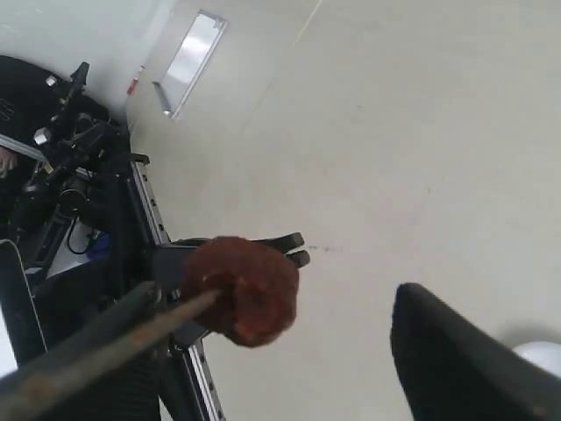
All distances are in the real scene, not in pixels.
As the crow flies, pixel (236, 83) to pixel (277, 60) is 143 mm.
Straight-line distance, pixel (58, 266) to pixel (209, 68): 621 mm.
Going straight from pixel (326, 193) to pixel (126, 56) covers 1472 mm.
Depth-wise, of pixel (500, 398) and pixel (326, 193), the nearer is pixel (500, 398).
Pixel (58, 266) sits 1097 mm from the camera.
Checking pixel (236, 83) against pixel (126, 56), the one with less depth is pixel (236, 83).
